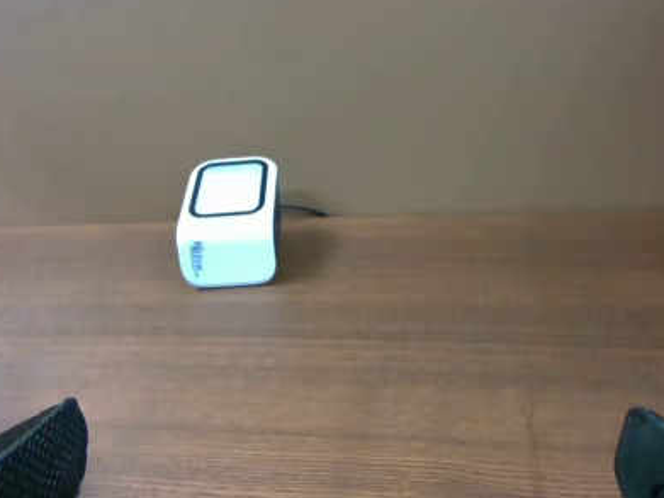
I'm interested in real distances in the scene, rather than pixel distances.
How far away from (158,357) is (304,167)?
0.920 feet

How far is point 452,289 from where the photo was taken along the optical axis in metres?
0.48

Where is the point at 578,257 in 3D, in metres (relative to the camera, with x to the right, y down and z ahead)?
(0.234, 0.008, 0.514)

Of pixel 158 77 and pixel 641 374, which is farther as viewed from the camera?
pixel 158 77

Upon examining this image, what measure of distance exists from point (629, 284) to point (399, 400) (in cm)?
24.2

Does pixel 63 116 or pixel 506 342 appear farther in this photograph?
pixel 63 116

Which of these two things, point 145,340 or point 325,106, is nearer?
point 145,340

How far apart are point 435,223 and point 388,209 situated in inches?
2.39

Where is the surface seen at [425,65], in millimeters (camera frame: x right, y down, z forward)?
(96, -188, 555)

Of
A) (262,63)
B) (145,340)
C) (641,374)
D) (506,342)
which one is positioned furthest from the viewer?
(262,63)

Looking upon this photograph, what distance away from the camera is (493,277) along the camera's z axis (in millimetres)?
496

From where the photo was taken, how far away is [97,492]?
32.4 centimetres

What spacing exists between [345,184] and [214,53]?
0.652 ft

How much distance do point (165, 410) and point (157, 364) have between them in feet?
0.18

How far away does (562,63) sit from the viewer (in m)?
0.54

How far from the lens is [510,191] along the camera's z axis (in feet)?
1.99

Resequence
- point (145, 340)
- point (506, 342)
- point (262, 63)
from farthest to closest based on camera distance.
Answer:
point (262, 63)
point (145, 340)
point (506, 342)

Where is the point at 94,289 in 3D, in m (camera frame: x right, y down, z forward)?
(-0.230, 0.039, 0.543)

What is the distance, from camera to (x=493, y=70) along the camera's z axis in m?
0.55

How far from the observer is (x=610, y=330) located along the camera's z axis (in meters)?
0.41

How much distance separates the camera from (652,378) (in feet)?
1.19

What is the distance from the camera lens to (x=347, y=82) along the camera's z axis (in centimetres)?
57.4

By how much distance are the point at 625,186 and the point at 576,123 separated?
0.09 meters
